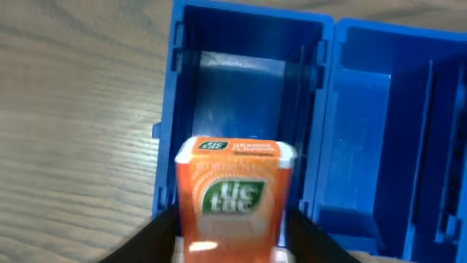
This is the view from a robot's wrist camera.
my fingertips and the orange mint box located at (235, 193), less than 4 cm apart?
Yes
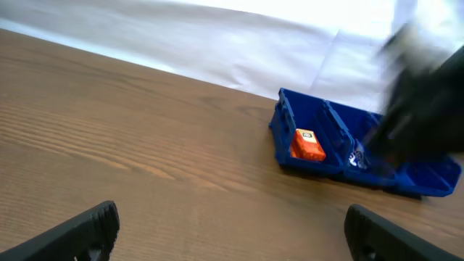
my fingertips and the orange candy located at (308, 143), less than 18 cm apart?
No
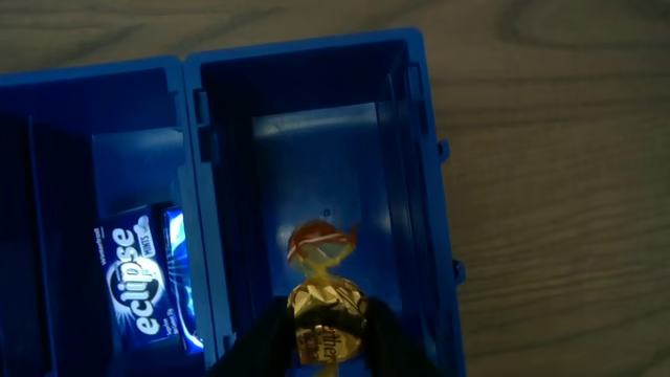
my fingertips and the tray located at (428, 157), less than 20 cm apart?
Yes
